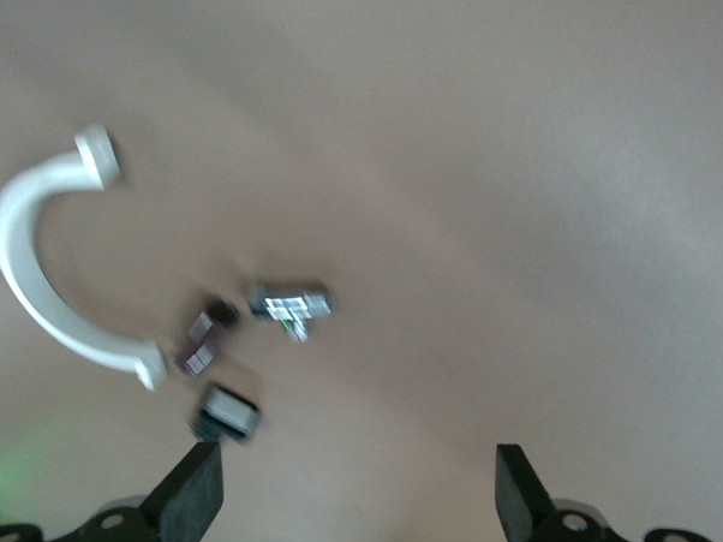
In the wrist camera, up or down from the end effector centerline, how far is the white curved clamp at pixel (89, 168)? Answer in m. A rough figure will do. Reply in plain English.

You need 0.13 meters up.

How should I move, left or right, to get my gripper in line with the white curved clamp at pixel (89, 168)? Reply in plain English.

Hmm, left.

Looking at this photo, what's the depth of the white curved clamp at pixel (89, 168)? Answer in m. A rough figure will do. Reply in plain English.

Roughly 0.29 meters from the viewpoint.

